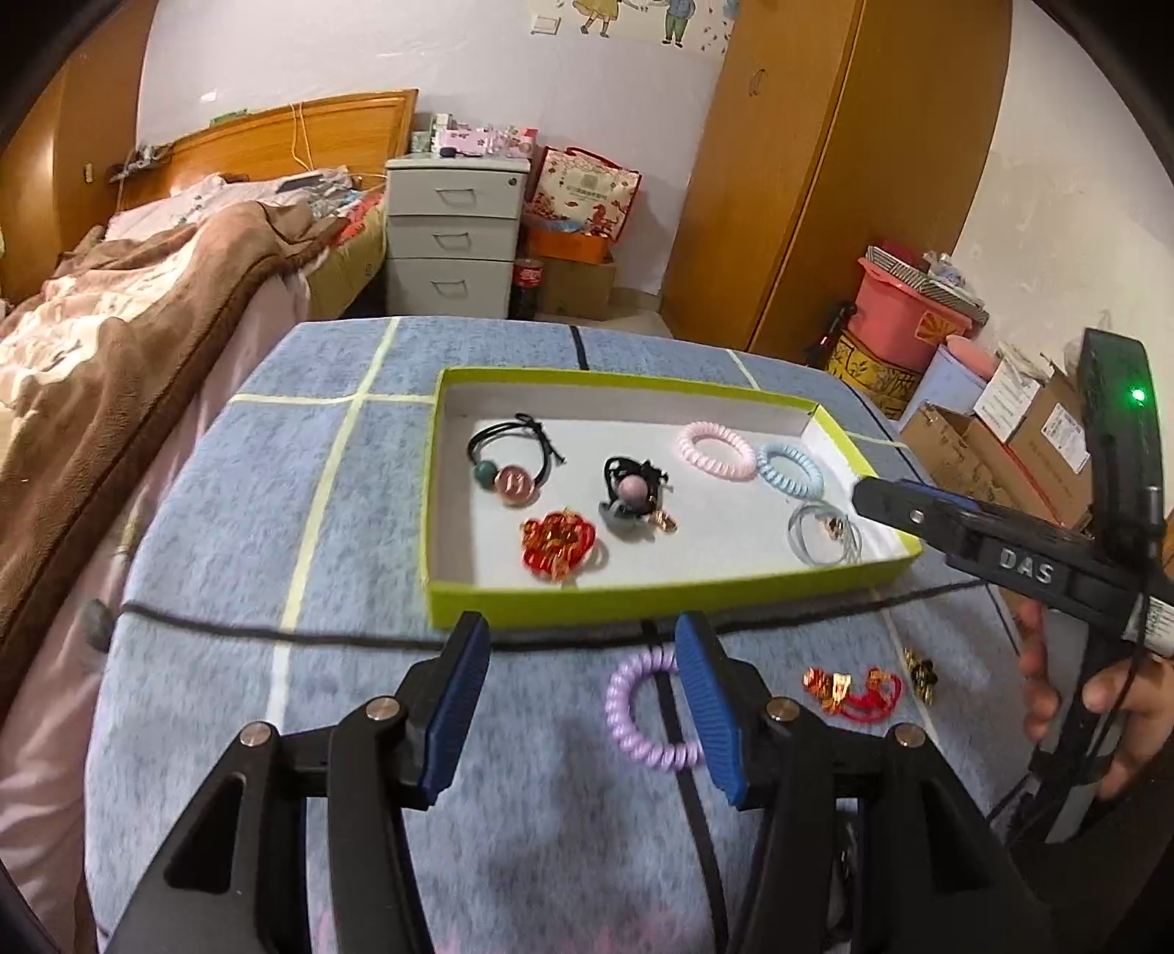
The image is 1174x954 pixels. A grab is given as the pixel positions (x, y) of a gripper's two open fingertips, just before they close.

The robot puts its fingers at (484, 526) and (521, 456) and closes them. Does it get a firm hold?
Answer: Yes

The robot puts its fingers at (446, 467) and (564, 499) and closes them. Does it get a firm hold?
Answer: No

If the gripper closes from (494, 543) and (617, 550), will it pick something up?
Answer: Yes

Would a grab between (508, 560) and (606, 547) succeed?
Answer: Yes

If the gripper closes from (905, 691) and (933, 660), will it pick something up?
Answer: Yes

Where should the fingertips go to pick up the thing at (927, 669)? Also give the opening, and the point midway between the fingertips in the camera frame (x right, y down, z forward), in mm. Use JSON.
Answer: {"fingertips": [[908, 650], [933, 705]], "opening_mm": 38, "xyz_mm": [191, 97, 186]}

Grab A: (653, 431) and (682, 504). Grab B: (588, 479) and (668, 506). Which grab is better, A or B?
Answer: B

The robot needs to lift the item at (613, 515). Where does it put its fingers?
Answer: [[586, 485], [668, 504]]

